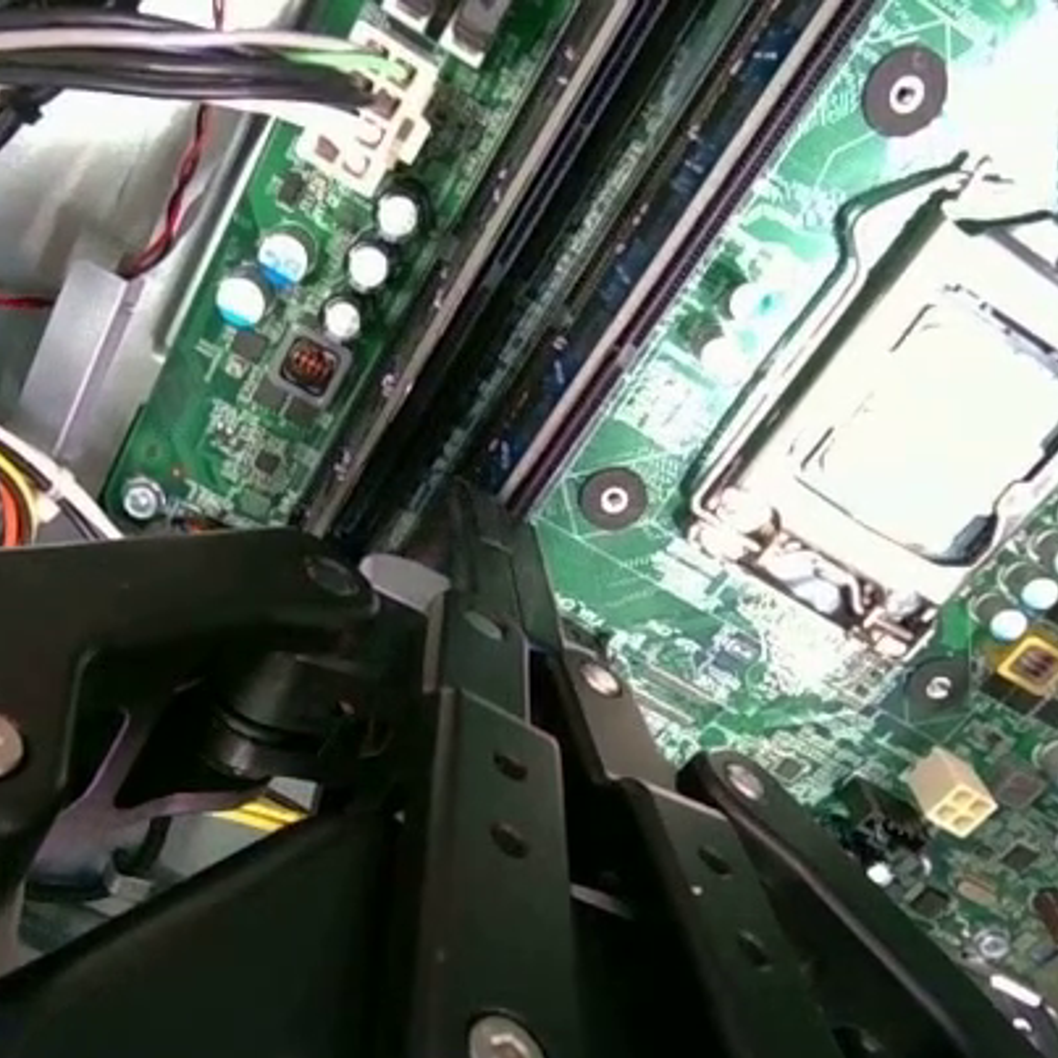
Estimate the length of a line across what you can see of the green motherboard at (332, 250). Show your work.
Real size ≈ 3.3 cm
Opposite edges: (238, 207), (426, 294)
Apparent size = √((426 - 238)² + (294 - 207)²) = 207 px
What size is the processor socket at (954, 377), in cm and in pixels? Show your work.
Real size ≈ 6.6 cm
Opposite edges: (811, 607), (1033, 253)
Apparent size = √((1033 - 811)² + (607 - 253)²) = 418 px
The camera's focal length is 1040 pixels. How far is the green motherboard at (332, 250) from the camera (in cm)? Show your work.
Depth = focal length · real size / apparent size = 1040 · 3.3 / 207 = 16.6 cm
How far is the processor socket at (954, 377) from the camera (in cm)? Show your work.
Depth = focal length · real size / apparent size = 1040 · 6.6 / 418 = 16.4 cm
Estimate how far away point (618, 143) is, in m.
0.154
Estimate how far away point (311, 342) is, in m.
0.168
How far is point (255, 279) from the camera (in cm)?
16.4
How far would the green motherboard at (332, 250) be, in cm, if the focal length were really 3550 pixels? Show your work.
Depth = focal length · real size / apparent size = 3550 · 3.3 / 207 = 56.6 cm
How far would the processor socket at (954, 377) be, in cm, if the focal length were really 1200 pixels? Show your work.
Depth = focal length · real size / apparent size = 1200 · 6.6 / 418 = 18.9 cm
